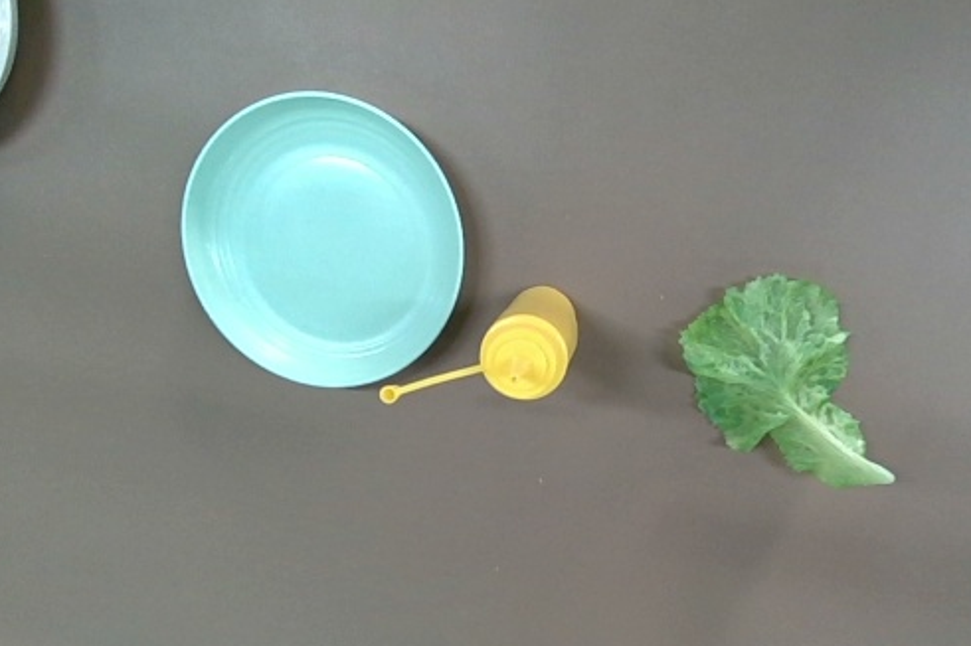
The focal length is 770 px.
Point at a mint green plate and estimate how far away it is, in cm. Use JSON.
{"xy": [319, 210], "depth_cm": 53.5}
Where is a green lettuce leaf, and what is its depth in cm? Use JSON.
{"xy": [764, 352], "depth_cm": 52.8}
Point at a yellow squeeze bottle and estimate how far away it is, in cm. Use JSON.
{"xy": [530, 342], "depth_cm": 40.7}
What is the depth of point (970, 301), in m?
0.527
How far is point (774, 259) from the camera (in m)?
0.530
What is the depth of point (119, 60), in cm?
52.4
